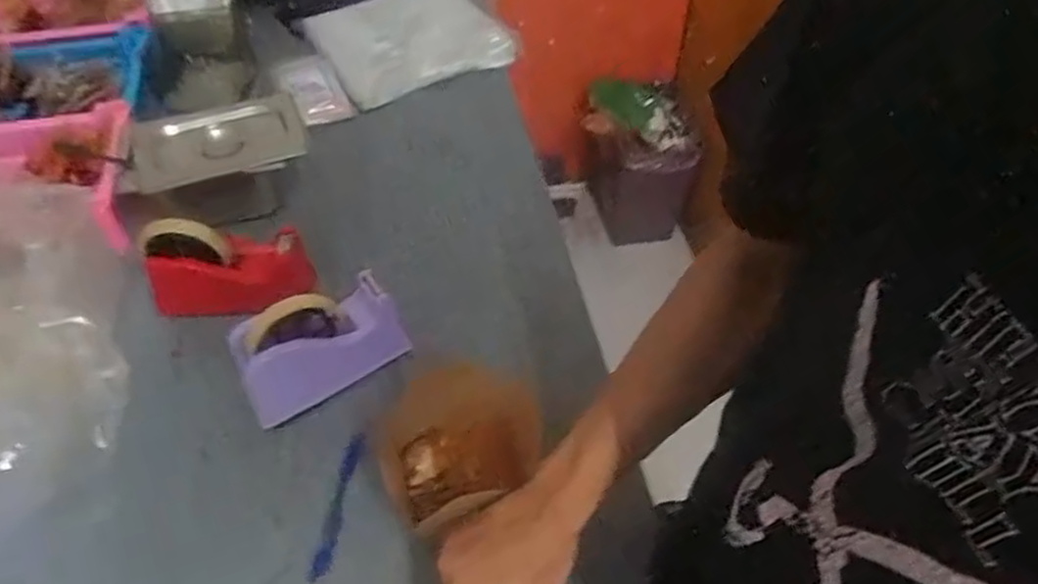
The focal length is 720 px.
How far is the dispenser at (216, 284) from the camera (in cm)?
75.4
